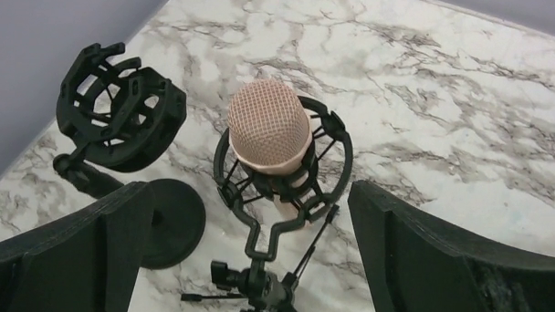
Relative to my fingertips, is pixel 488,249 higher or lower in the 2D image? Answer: Lower
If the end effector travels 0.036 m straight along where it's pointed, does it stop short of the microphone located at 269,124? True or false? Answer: True
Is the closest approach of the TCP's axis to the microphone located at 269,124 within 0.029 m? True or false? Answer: True
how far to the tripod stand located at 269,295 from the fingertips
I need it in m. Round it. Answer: Around 0.11 m
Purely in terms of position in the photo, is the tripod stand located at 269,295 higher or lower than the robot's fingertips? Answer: Lower
